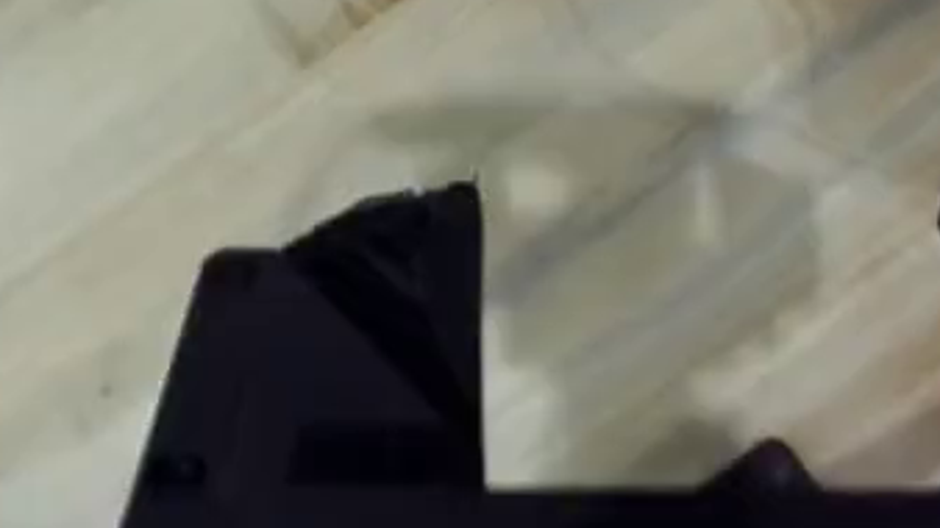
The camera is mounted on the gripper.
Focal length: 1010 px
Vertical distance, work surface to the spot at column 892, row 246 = 0 cm
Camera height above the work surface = 52 cm
